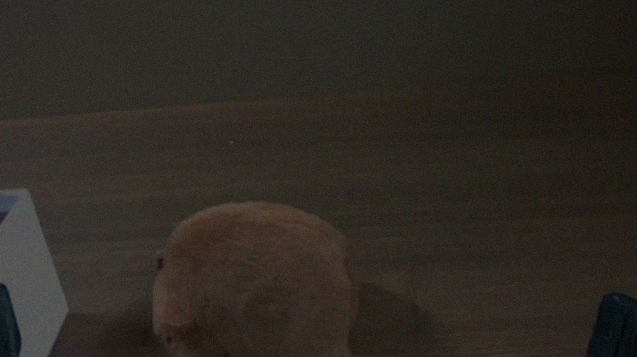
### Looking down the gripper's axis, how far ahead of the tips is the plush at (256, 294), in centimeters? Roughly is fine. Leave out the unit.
14

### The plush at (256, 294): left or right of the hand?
left

